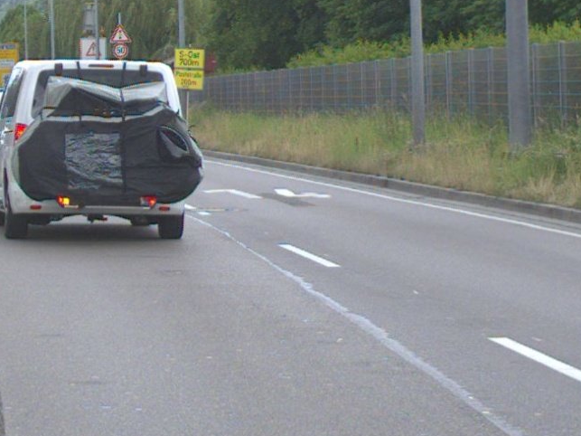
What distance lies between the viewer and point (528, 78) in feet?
182

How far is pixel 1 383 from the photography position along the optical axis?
1604 centimetres

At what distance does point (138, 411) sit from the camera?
15.0 meters

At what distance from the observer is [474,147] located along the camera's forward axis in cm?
5080

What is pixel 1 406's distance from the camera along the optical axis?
49.4ft

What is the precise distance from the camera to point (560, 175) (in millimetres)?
41372

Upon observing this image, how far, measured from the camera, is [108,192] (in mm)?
29737
